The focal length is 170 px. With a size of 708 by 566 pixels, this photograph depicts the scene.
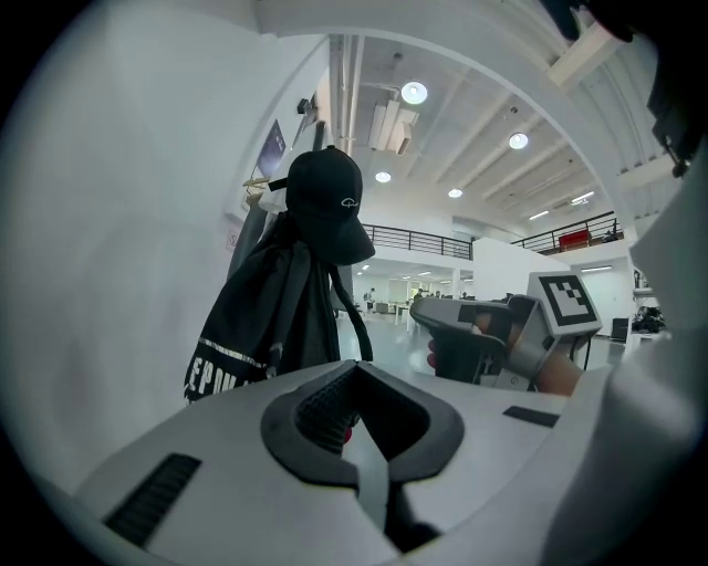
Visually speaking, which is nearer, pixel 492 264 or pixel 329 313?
pixel 329 313

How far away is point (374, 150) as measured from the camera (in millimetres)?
4595

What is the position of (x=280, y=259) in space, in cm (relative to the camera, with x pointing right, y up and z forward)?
(-11.3, 3.2, 24.3)

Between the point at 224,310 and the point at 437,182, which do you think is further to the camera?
the point at 437,182

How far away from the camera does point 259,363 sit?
0.15 m

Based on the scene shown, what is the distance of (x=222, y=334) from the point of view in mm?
149

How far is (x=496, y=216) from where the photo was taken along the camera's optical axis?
20.909 feet

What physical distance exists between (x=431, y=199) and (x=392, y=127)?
12.873 ft

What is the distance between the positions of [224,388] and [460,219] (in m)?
8.60

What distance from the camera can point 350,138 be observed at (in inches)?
135.50

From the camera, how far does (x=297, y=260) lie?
0.818ft

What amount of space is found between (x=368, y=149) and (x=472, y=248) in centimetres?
567.1

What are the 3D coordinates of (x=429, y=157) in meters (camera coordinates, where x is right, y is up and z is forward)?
(2.719, 4.422, 4.927)

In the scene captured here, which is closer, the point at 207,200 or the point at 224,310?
the point at 224,310

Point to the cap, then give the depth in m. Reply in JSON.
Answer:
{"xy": [328, 203], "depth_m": 0.266}

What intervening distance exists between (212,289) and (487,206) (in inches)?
382.85

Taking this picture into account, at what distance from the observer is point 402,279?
23.824 feet

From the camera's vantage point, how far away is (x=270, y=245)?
0.859 ft
